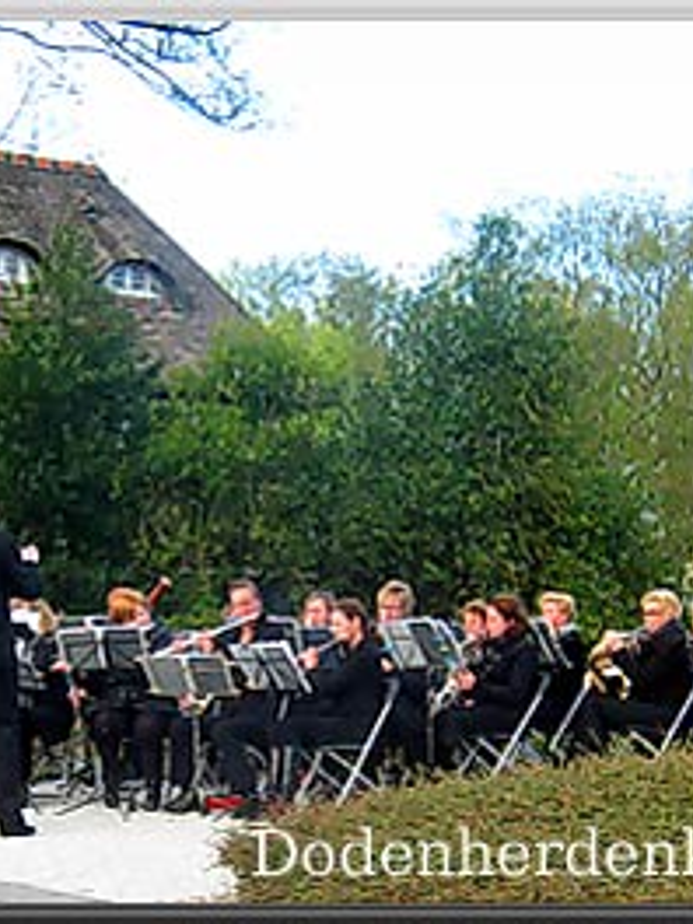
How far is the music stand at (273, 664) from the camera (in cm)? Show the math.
Opposite edges: (237, 651), (310, 690)
Physical size ≈ 34.3 cm
Size in the image = √((310 - 237)² + (690 - 651)²) = 83 px
Focal length ≈ 2720 px
Depth = focal length × physical size / size in the image = 2720 × 34.3 / 83 = 1124.0 cm
